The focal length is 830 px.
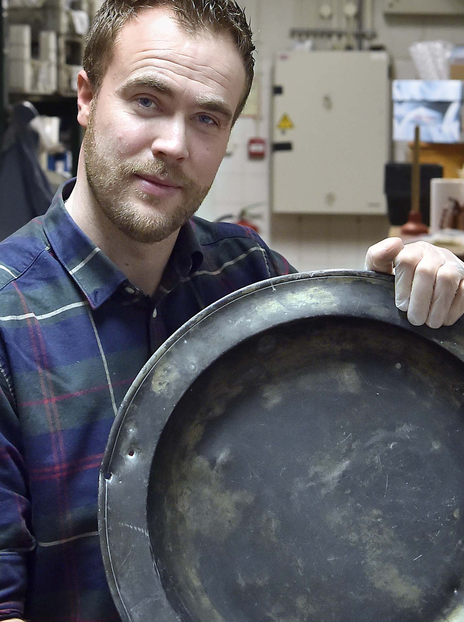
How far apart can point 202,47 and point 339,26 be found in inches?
236

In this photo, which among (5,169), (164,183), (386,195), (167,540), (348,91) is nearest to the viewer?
(167,540)

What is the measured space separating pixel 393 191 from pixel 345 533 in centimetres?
378

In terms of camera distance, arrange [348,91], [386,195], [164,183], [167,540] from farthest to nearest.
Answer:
[348,91], [386,195], [164,183], [167,540]

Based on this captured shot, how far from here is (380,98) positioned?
614 cm

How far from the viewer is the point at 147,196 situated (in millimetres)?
1017

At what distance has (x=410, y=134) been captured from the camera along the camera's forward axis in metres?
5.72

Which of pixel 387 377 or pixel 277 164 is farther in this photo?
pixel 277 164

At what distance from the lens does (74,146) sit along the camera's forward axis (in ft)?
13.5

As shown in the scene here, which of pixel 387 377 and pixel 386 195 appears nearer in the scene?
pixel 387 377

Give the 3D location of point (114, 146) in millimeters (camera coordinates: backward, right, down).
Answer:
(-1025, -143, -201)

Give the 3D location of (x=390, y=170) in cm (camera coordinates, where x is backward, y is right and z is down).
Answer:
(-454, 86, -76)

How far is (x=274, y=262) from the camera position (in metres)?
1.33

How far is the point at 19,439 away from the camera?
3.10 ft

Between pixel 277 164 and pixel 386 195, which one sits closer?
pixel 386 195

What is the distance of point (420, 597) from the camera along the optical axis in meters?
0.87

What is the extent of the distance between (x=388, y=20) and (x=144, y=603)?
6447mm

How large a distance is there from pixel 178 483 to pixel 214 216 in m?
5.95

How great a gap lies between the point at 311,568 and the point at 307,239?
5.95m

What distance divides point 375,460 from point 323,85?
5.58m

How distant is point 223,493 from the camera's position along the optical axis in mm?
883

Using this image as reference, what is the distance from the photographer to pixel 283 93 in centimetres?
620

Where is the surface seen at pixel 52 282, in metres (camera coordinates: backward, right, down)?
(-1.02, -0.22, -0.04)
